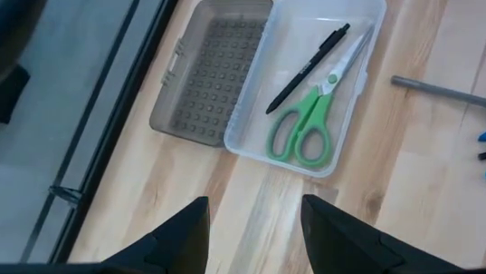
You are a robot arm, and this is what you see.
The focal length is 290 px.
1. 130 millimetres forward along the gripper axis — would that still leave it short of the black pen at (x=308, y=70)?
Yes.
2. In the picture from the camera on the wrist, what's the up/down difference between the black pen at (x=308, y=70) and the gripper's direction line? A rough figure will do. Don't use digits.
Thirty-five millimetres up.
3. Is the black pen at (x=308, y=70) sitting left or right of the fingertips?
Right.
